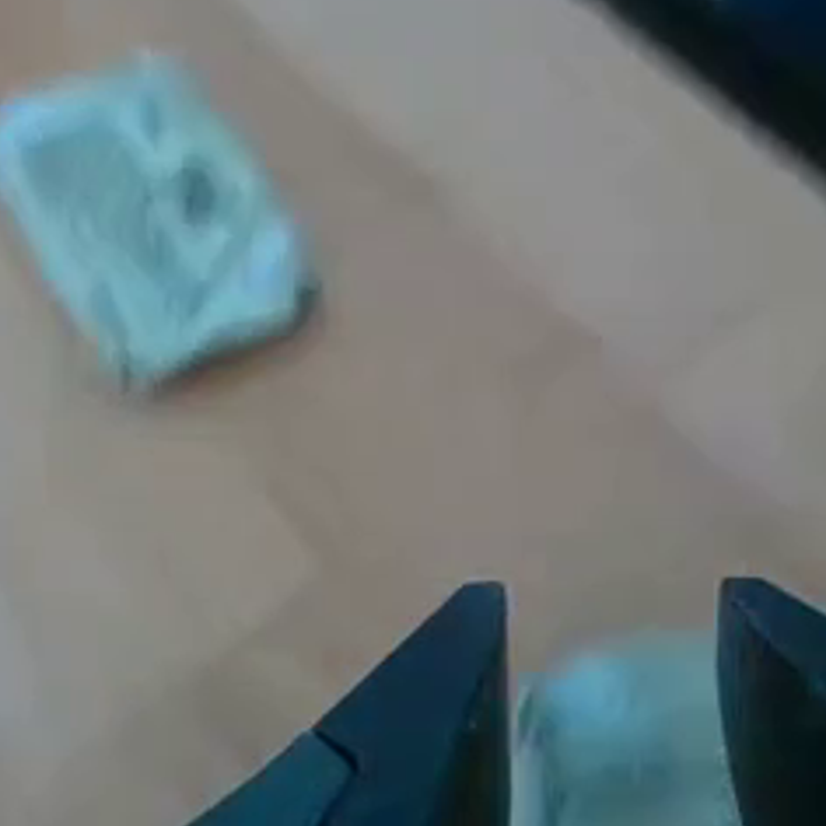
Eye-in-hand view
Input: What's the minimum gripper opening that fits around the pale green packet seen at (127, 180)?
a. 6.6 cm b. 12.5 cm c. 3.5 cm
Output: c.
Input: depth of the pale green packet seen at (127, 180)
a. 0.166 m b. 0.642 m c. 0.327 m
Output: a.
